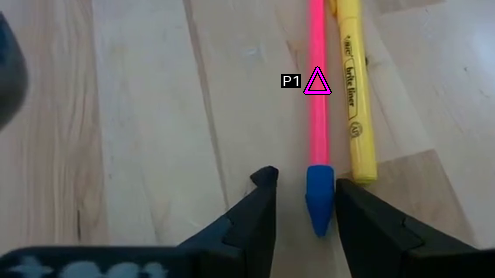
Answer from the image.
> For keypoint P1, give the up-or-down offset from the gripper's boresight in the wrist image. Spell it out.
up: four centimetres
